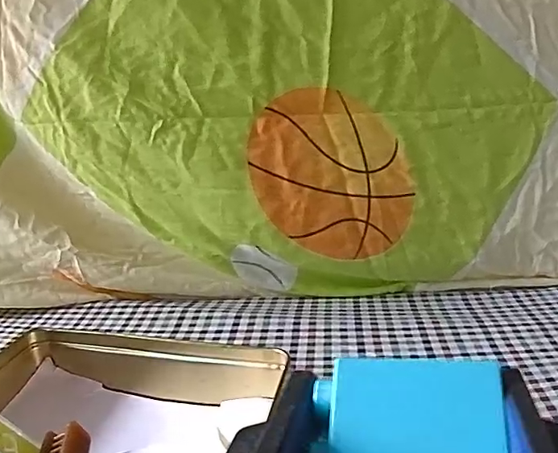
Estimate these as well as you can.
**Question:** Tell me the distance between the open gold tin at <159, 352> and pixel <193, 125>.
(A) 21.1 cm (B) 37.3 cm
**Answer:** A

**Question:** What depth would a depth sensor at the camera report for the blue block at <418, 433>?
(A) 6.3 cm (B) 13.1 cm (C) 9.1 cm
**Answer:** C

**Question:** If I'm looking through this camera, how far away is the open gold tin at <159, 352>?
(A) 18.9 cm (B) 30.7 cm
**Answer:** B

**Question:** Find the depth of pixel <485, 176>.
(A) 67.1 cm (B) 44.2 cm
**Answer:** B

**Question:** How far away from the viewer does pixel <264, 289> sit?
(A) 29.3 cm (B) 49.6 cm
**Answer:** B

**Question:** Tell me the distance from the viewpoint to pixel <399, 261>.
(A) 25.8 cm (B) 83.6 cm (C) 46.5 cm
**Answer:** C

**Question:** Range to pixel <193, 125>?
(A) 43.3 cm (B) 302.1 cm (C) 82.7 cm (D) 158.1 cm
**Answer:** A

